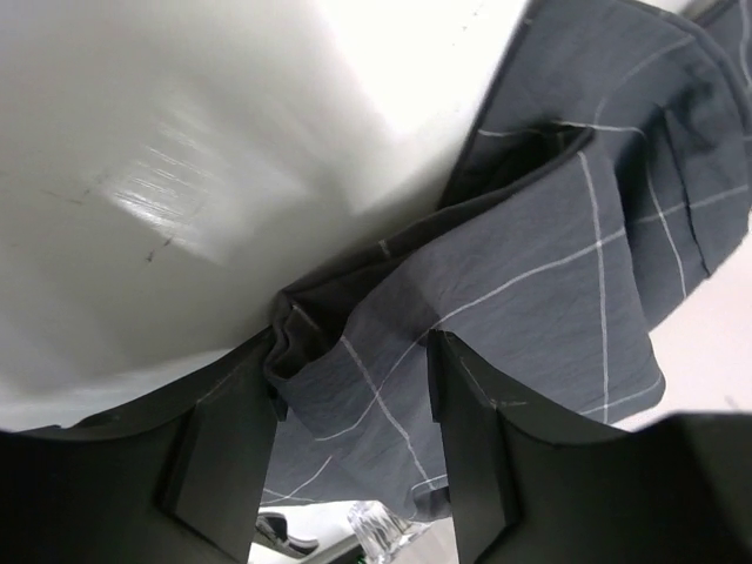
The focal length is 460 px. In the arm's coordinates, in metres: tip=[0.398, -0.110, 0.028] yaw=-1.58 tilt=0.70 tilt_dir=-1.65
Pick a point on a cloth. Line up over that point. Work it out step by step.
Cloth: pixel (354, 341)
Spot straight below the gripper: (357, 337)
Error right in the image ≈ -0.006 m
Error up in the image ≈ 0.013 m
Image right, in the arm's axes = (cos(yaw), sin(yaw)) = (cos(-1.58), sin(-1.58)) = (-0.009, -1.000)
Image up, in the arm's axes = (-sin(yaw), cos(yaw)) = (1.000, -0.009)
Move = error right × image right + error up × image up = -0.006 × (-0.009, -1.000) + 0.013 × (1.000, -0.009) = (0.013, 0.006) m
Target = tip + move = (0.398, -0.110) + (0.013, 0.006) = (0.411, -0.104) m
Length of the move = √(0.013² + 0.006²) = 0.014 m
Lined up before the move (within 0.02 m)? 0.014 < 0.02, so yes
